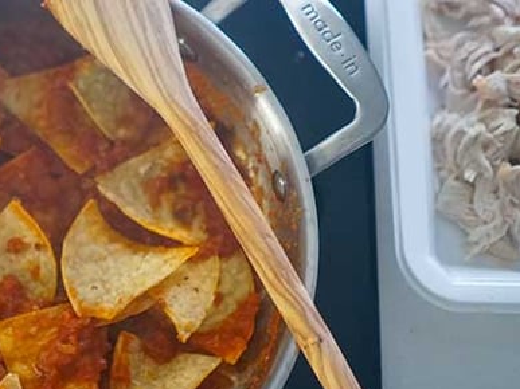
Find the true width of the tortilla chip located at (110, 266).
about 5.7 cm
What distance is the tortilla chip located at (110, 266) from the camera at?
about 85.8 cm
